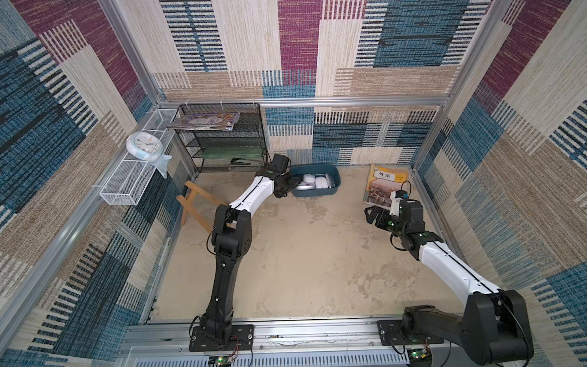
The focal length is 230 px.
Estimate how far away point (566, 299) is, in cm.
57.9
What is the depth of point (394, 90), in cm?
94.3
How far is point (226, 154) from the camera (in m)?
1.00
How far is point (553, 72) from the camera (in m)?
0.59
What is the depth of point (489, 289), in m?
0.45
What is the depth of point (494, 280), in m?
0.79
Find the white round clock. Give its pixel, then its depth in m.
(145, 145), 0.762 m
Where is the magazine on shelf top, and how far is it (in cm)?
(204, 119), 91.8 cm
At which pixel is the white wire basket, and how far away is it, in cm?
(148, 144), 76.7 cm
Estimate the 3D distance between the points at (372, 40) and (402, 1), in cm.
12.3
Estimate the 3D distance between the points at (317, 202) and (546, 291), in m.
0.77
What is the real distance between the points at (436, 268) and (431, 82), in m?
0.74
